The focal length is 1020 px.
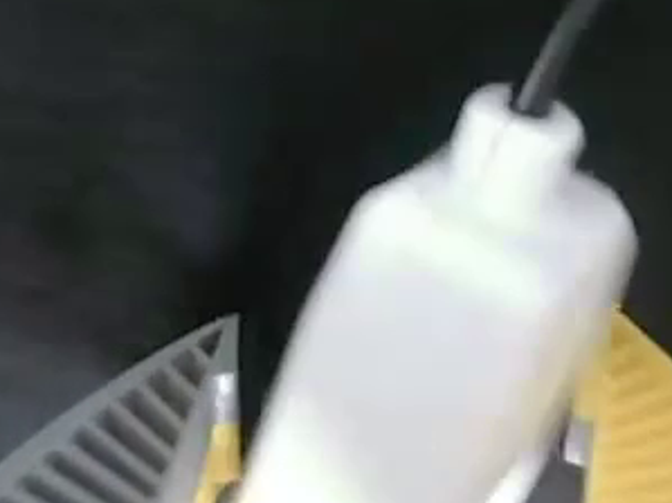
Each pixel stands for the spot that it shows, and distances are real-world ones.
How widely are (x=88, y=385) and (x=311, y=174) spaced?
3.8cm

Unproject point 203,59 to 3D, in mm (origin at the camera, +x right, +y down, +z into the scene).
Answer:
(-14, -20, 103)

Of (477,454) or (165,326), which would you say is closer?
(477,454)

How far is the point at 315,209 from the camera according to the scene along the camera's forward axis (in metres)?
0.11

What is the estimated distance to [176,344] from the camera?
11.4 centimetres

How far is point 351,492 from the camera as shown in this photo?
0.11 m

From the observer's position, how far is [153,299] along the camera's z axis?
11.7cm

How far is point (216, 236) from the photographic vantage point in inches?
4.46

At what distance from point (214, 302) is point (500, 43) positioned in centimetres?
4.3

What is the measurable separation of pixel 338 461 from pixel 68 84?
1.86 inches

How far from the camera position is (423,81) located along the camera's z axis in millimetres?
105

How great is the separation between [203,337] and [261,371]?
0.41 inches

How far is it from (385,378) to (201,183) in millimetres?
29

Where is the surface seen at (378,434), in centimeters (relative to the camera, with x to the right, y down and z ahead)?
(0.4, 1.8, 10.2)

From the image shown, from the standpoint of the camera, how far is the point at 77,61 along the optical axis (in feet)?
0.34

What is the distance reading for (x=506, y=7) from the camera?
0.10 metres

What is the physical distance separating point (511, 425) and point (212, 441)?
32 mm

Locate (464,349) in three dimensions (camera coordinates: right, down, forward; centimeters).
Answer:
(1.2, 0.9, 9.5)

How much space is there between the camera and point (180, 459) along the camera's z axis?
100 millimetres

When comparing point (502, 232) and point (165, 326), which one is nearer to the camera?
point (502, 232)
